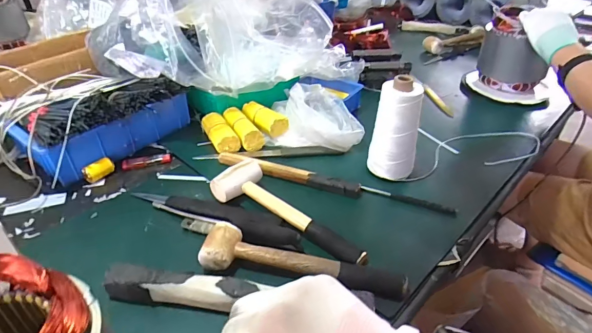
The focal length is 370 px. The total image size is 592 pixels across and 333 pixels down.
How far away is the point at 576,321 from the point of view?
0.772 metres

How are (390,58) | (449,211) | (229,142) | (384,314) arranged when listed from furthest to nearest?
(390,58), (229,142), (449,211), (384,314)

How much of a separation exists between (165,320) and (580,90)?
0.863 metres

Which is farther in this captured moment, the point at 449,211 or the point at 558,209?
the point at 558,209

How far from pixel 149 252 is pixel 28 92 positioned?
423 mm

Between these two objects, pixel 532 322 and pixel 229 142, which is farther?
pixel 532 322

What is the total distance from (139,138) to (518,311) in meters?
0.882

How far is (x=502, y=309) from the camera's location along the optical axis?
0.844 m

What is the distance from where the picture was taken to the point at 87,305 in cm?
29.1

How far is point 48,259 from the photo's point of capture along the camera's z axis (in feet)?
1.695

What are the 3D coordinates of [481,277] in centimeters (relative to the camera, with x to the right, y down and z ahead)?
(42.0, 25.0, 84.6)

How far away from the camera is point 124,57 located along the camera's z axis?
699 millimetres

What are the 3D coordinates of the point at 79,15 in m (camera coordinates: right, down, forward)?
(-0.680, -0.475, 1.177)

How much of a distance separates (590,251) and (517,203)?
0.695ft

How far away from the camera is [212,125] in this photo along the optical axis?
2.482ft

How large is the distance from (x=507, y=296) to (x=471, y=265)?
72.5cm

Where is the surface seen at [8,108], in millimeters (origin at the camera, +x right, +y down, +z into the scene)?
(-524, -106, 683)

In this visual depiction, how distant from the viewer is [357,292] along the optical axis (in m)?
0.436

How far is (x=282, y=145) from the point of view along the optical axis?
744 millimetres

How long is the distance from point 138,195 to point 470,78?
0.888 m

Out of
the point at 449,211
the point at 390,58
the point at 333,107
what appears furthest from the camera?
the point at 390,58

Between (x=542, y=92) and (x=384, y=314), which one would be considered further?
(x=542, y=92)

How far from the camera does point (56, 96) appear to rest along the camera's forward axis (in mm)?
679
